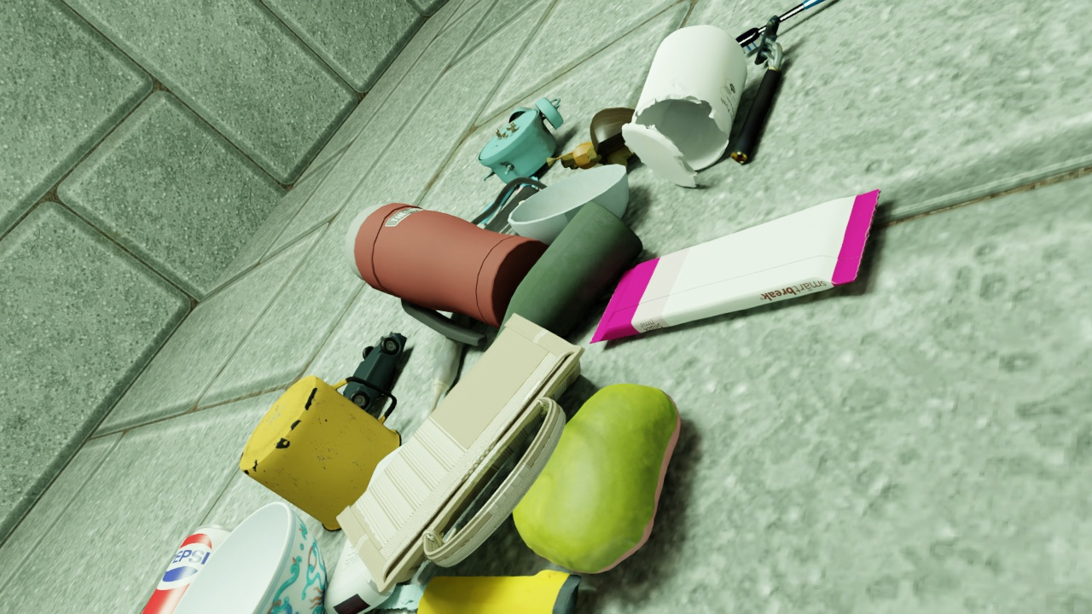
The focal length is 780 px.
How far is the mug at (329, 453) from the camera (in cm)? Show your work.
Edge pixels: (346, 380), (268, 488)
True size ≈ 11.4 cm
Size in pixels = sqrt((346 - 268)^2 + (488 - 380)^2) = 133 px
Distance = focal length * true size / size in pixels = 780 * 11.4 / 133 = 66.9 cm
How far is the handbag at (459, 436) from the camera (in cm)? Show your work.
Edge pixels: (574, 344), (369, 574)
True size ≈ 17.1 cm
Size in pixels = sqrt((574 - 369)^2 + (574 - 344)^2) = 308 px
Distance = focal length * true size / size in pixels = 780 * 17.1 / 308 = 43.3 cm
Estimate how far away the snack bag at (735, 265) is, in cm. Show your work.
Edge pixels: (602, 315), (869, 232)
True size ≈ 17.1 cm
Size in pixels = sqrt((869 - 602)^2 + (315 - 232)^2) = 280 px
Distance = focal length * true size / size in pixels = 780 * 17.1 / 280 = 47.6 cm
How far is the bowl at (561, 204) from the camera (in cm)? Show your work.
Edge pixels: (510, 226), (628, 183)
True size ≈ 10.5 cm
Size in pixels = sqrt((628 - 510)^2 + (226 - 183)^2) = 126 px
Distance = focal length * true size / size in pixels = 780 * 10.5 / 126 = 65.0 cm
